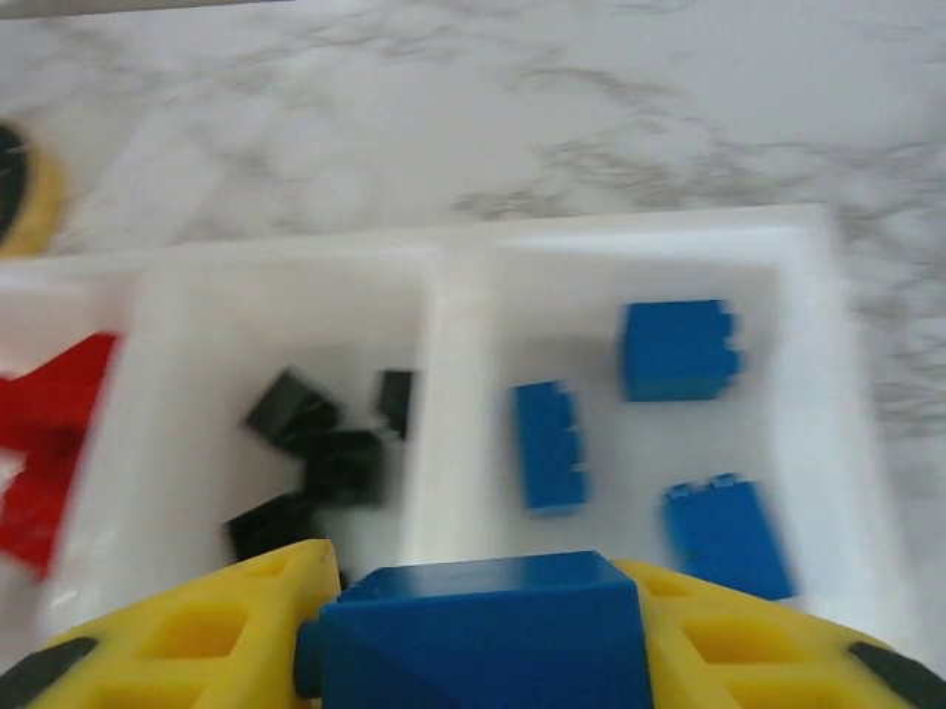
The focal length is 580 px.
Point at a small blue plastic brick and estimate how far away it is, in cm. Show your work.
Position in the image: (720, 532)
Edge pixels: (679, 558), (770, 528)
Apparent span = sqrt((770 - 679)**2 + (558 - 528)**2) = 96 px
True span ~ 3.2 cm
Depth = focal length * true span / apparent span = 580 * 3.2 / 96 = 19.3 cm
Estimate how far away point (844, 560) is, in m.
0.156
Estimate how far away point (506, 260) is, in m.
0.204
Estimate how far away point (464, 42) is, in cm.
35.6
